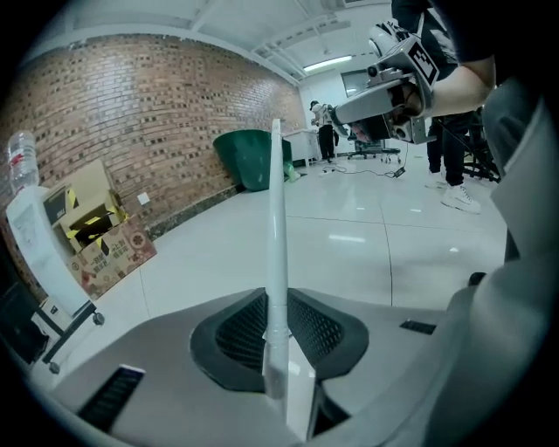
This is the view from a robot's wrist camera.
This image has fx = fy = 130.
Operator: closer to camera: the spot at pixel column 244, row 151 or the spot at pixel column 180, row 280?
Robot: spot at pixel column 180, row 280
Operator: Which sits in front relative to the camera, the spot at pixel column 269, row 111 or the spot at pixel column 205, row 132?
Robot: spot at pixel column 205, row 132
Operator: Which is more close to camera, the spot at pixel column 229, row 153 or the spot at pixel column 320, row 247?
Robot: spot at pixel column 320, row 247
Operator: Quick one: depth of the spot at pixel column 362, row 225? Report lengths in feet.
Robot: 1.7
